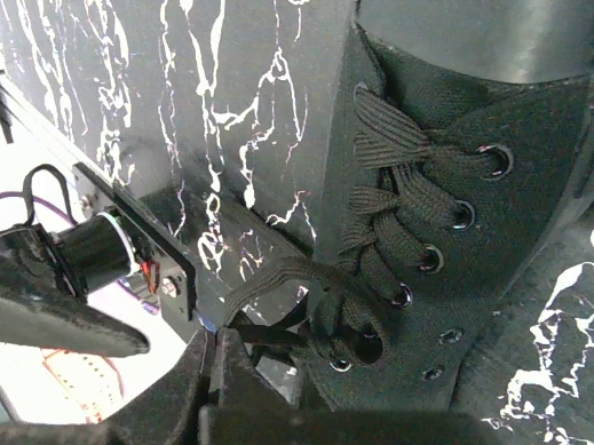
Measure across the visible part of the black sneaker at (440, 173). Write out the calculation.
Real span ≈ 6.8 cm
Opposite edges: (331, 125), (560, 227)
Span in pixels = √((560 − 331)² + (227 − 125)²) = 251 px
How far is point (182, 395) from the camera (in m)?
0.091
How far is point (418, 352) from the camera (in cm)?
16.6
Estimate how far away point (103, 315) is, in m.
0.159
